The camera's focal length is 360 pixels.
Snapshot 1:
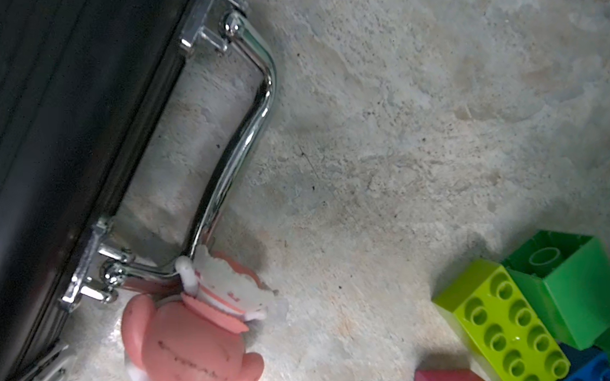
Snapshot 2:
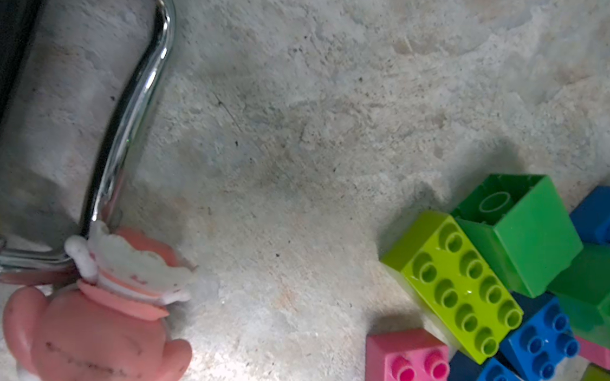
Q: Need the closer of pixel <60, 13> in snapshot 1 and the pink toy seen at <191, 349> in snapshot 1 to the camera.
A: Pixel <60, 13> in snapshot 1.
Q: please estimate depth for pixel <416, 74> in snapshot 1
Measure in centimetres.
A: 18.0 cm, roughly.
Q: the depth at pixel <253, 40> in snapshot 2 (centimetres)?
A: Close to 14.7 cm.
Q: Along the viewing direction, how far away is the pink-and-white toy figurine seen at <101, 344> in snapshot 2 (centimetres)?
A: Its depth is about 10.4 cm.
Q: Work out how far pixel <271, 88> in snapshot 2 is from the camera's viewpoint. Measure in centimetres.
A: About 14.9 cm.
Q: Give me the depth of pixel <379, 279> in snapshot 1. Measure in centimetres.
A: I'd say 17.5 cm.
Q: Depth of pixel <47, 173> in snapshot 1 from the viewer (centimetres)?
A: 9.5 cm, roughly.
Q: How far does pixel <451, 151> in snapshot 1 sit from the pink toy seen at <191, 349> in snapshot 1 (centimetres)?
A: They're about 14.4 cm apart.
